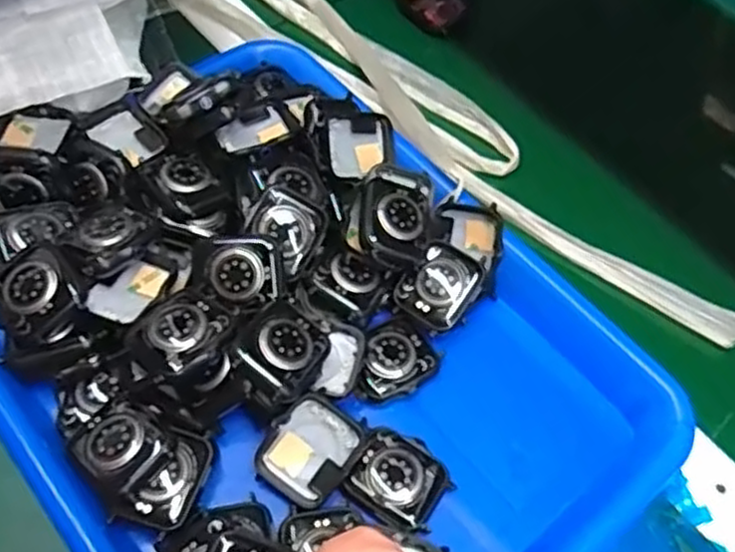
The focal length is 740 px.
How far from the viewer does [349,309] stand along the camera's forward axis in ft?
1.17

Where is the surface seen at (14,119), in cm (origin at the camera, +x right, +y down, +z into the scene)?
(-18.7, -8.3, 39.2)

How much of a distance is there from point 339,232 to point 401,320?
54 millimetres

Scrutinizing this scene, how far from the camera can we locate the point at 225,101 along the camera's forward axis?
1.261ft

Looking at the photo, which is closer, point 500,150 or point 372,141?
point 372,141

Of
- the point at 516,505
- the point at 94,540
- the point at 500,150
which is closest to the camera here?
the point at 94,540

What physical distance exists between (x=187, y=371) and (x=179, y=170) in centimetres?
11.6

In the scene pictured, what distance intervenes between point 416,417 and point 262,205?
127mm

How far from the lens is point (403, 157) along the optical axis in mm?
403

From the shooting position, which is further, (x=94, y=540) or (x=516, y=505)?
(x=516, y=505)

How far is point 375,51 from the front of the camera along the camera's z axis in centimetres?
49.4

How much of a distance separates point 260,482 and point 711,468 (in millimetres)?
215

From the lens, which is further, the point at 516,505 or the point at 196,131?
the point at 196,131

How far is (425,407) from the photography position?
362mm

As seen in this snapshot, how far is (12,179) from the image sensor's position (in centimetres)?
36.9

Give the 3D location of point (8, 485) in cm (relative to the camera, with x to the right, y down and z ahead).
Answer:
(-17.6, 10.3, 36.3)

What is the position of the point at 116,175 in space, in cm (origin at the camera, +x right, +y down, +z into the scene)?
(-12.8, -5.1, 37.8)

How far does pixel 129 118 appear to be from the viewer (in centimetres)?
41.1

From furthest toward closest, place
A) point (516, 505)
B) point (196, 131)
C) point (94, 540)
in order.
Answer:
point (196, 131) → point (516, 505) → point (94, 540)

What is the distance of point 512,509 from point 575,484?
3.3cm

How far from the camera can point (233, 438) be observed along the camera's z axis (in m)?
0.34

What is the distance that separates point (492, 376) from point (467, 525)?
76mm

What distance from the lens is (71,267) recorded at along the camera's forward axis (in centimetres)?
34.4
